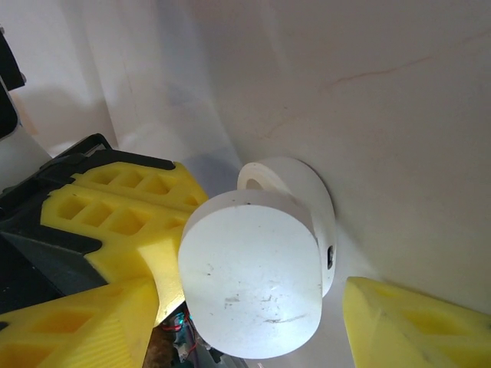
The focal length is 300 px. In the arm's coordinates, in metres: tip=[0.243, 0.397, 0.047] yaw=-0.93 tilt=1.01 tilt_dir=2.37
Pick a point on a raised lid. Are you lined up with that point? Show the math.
Raised lid: pixel (248, 280)
Going straight down, the gripper lands at: (248, 291)
Gap right in the image ≈ 0.004 m
Gap up in the image ≈ 0.012 m
Image right, in the arm's axes = (cos(yaw), sin(yaw)) = (cos(-0.93), sin(-0.93)) = (0.598, -0.802)
Image up, in the arm's axes = (-sin(yaw), cos(yaw)) = (0.802, 0.598)
Move = gap right * image right + gap up * image up = 0.004 * (0.598, -0.802) + 0.012 * (0.802, 0.598) = (0.012, 0.004) m
Goal = tip + move = (0.243, 0.397) + (0.012, 0.004) = (0.255, 0.401) m
Length of the move = sqrt(0.012^2 + 0.004^2) = 0.013 m
Lined up (within 0.02 m)? 0.013 < 0.02, so yes
